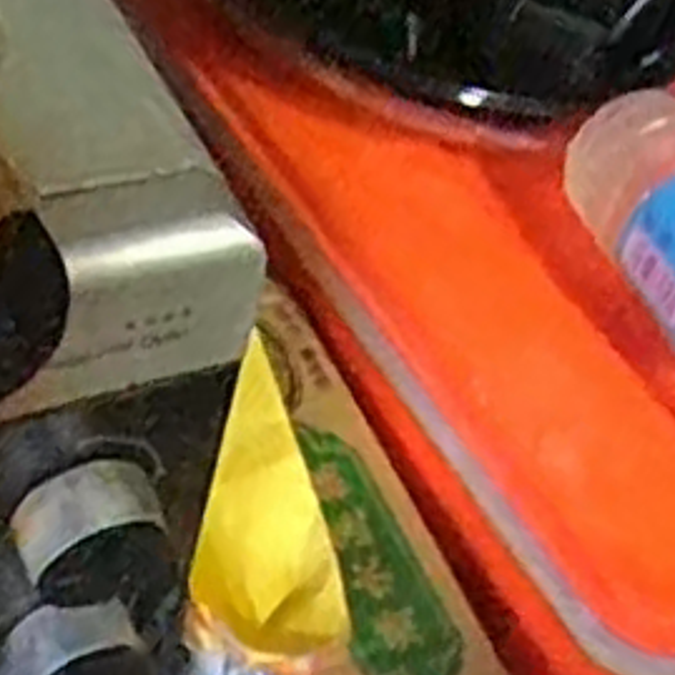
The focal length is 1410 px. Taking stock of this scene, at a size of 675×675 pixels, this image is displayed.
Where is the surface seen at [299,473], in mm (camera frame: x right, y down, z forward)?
(-14, 49, 507)

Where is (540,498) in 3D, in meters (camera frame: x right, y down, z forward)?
(0.069, 0.054, 0.478)

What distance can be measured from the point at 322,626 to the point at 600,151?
0.718 feet

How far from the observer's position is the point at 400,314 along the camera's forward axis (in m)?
0.525

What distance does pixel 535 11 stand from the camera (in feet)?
2.331

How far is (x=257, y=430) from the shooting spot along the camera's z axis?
0.515m

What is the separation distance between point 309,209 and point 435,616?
0.171 metres

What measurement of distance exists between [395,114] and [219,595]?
0.711 ft

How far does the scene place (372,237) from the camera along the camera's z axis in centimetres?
55.0

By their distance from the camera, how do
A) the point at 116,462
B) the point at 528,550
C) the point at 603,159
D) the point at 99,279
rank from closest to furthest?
the point at 99,279, the point at 116,462, the point at 528,550, the point at 603,159

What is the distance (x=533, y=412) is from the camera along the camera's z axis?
49.9cm

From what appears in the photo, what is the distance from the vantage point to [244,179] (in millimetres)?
585

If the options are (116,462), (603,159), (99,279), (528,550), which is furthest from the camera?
(603,159)

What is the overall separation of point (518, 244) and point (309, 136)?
0.097 metres

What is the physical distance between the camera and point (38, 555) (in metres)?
0.365

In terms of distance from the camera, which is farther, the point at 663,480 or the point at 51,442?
the point at 663,480

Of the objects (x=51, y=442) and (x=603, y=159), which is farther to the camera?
(x=603, y=159)

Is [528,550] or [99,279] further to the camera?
[528,550]

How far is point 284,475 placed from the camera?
0.507m

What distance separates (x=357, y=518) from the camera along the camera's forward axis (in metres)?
0.507

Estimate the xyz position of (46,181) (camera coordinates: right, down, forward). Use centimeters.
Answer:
(-6.9, -3.7, 33.2)

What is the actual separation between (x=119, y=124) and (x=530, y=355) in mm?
218
